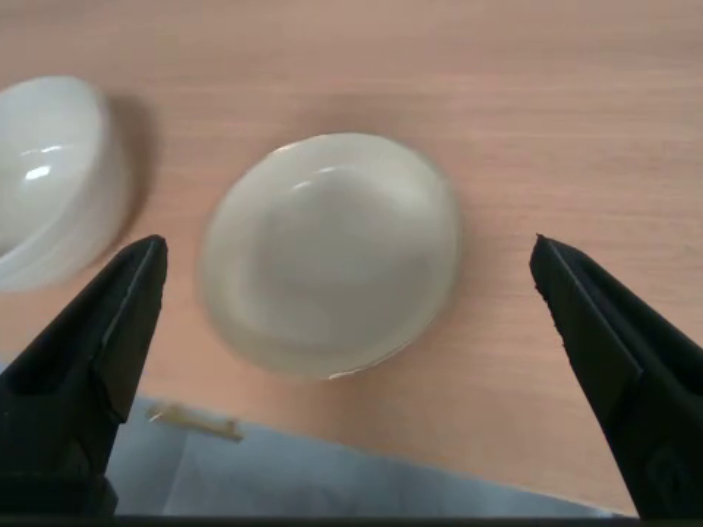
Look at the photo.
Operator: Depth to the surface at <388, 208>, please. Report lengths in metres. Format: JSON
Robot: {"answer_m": 0.294}
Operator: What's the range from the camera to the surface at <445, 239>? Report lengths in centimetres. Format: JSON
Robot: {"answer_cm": 26.9}
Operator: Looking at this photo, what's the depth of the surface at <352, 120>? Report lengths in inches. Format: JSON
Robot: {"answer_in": 13.4}
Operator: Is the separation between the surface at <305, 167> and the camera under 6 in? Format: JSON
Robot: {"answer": false}
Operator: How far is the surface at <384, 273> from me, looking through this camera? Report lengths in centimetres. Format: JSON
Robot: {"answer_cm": 27.7}
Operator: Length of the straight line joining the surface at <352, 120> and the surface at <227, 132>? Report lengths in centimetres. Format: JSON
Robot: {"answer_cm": 9.8}
